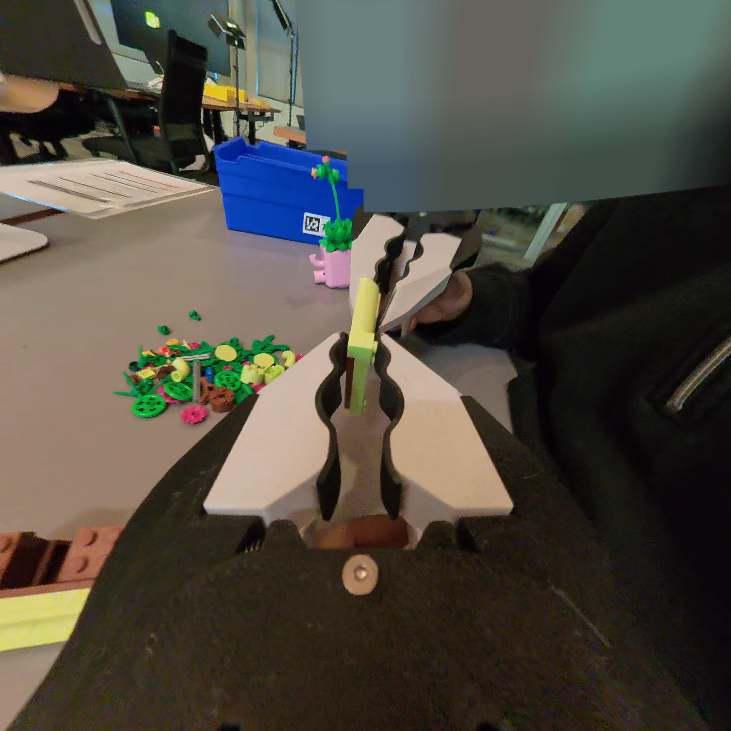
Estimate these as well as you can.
Query: Tell which is farther away: the point at (77, 51) or the point at (597, 277).
Result: The point at (77, 51)
Query: Tell which is farther away: the point at (542, 428) or the point at (396, 452).
Result: The point at (542, 428)
Query: Tell which is farther away: the point at (200, 340) or the point at (231, 226).
Result: The point at (231, 226)
Query: Is the point at (541, 366) at less than 600 mm from the camera?
Result: Yes
Query: Estimate, in the real 3D scene, the distance from the point at (542, 428) to the point at (231, 226).
Result: Approx. 489 mm
Query: The point at (200, 340) to the point at (597, 277), how far?
Result: Approx. 328 mm
